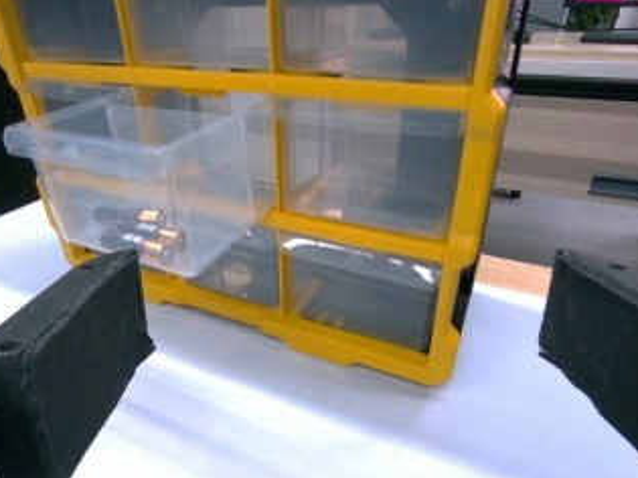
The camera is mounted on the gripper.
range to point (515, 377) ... 13.1 inches
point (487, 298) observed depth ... 16.6 inches
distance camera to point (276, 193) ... 12.3 inches
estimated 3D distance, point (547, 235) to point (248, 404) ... 71.4 inches
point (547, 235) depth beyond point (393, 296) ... 59.7 inches
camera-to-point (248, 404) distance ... 12.4 inches
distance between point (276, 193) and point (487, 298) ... 9.2 inches
